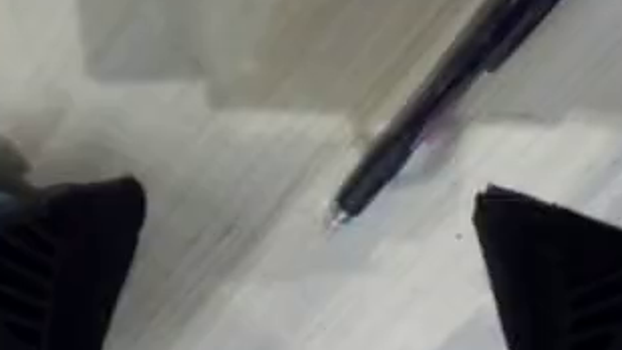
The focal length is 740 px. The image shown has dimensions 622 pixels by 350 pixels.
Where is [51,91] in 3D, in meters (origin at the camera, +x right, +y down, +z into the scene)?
(-0.095, -0.031, 0.266)

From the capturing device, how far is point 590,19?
247mm

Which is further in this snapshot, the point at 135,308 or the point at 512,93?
the point at 135,308

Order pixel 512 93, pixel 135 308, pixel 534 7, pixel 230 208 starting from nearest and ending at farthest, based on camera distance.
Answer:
pixel 534 7 < pixel 512 93 < pixel 230 208 < pixel 135 308

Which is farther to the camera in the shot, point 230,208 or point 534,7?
point 230,208

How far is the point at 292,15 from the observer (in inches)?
9.82

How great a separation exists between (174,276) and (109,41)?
0.347 ft

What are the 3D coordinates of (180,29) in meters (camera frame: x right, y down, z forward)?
(-0.045, -0.051, 0.253)

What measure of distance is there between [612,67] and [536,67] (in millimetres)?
26

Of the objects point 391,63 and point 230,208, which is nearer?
point 391,63

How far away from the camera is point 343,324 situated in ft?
1.06

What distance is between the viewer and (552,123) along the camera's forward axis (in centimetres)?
26.8

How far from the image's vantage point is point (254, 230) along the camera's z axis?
29.7cm

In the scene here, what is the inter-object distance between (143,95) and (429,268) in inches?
5.27

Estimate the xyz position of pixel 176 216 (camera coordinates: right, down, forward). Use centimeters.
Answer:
(-5.4, 1.6, 29.4)

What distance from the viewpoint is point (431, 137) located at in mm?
272

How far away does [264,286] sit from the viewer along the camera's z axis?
1.023 feet

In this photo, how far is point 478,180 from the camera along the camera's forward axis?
28.1 centimetres

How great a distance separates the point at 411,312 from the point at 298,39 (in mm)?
132

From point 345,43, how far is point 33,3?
0.11 meters

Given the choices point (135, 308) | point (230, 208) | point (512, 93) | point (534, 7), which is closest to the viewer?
point (534, 7)

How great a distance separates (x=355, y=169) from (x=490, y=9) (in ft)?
0.25

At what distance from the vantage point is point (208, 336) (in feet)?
1.08
